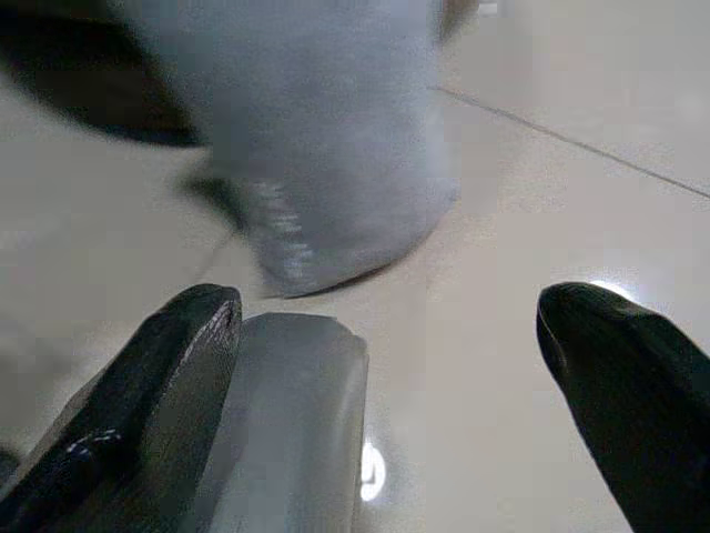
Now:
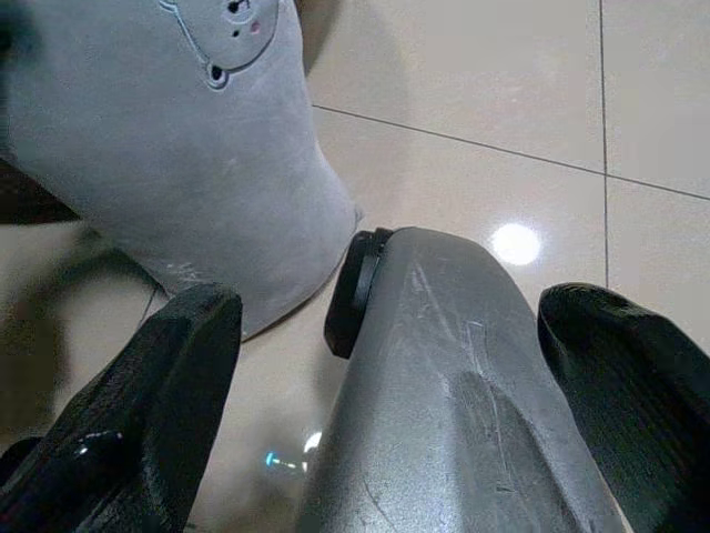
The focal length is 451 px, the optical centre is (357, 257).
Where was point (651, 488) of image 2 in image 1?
on the gripper
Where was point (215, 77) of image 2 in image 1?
out of view
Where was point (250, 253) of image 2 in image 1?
[343, 190]
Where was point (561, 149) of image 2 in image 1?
[706, 176]
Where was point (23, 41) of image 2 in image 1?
out of view
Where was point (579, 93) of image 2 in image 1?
out of view
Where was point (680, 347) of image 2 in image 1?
on the gripper
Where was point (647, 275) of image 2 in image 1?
out of view
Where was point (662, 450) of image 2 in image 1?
on the gripper
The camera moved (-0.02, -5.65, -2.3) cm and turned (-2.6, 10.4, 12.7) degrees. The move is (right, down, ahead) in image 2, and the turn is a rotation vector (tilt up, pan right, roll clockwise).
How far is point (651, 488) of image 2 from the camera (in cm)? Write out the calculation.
In image 1: it moves with the camera, so can't triangulate
Depth by eye ~ 7.0 cm
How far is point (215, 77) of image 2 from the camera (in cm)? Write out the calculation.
In image 1: out of view, so can't triangulate
Depth by eye ~ 27.8 cm
